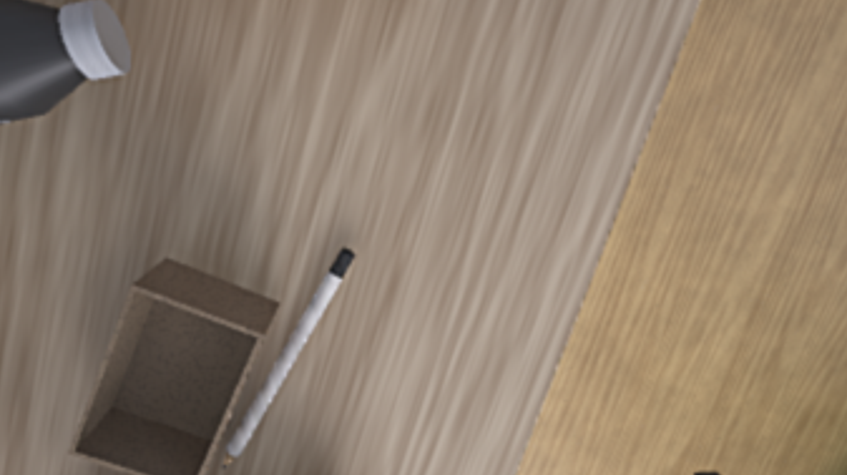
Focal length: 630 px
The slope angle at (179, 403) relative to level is 0°.
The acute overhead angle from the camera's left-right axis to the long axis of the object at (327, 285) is 59°.
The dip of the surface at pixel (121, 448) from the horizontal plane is 90°.
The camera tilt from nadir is 14°.
